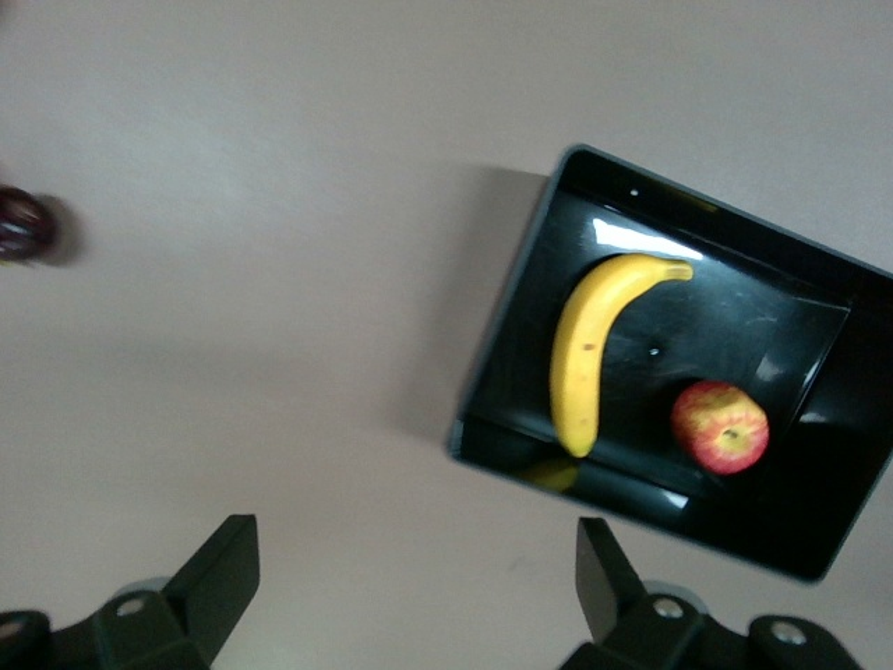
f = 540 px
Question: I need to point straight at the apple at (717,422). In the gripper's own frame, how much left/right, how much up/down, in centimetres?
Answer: Shift 22.3 centimetres to the right and 2.6 centimetres down.

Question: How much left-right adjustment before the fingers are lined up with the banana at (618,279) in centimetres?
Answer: About 14.5 centimetres to the right, I think.

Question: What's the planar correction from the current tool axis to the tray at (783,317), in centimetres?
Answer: In the gripper's frame, pointing the fingers straight at the tray at (783,317) calls for a shift of 30.5 centimetres to the right and 5.5 centimetres up.

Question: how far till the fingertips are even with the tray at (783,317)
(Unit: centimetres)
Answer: The tray at (783,317) is 31.9 centimetres ahead.

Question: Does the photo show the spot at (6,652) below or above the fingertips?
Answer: In the photo, the spot at (6,652) is below the fingertips.

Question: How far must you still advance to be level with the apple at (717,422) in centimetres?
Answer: 26.4 centimetres or so.

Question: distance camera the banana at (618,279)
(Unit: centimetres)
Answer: I'd say 43.5 centimetres.

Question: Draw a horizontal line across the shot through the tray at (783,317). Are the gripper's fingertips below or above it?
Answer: In the shot, the gripper's fingertips are below the tray at (783,317).

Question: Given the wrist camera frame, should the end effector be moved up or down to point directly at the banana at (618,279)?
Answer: Up from the camera's view.

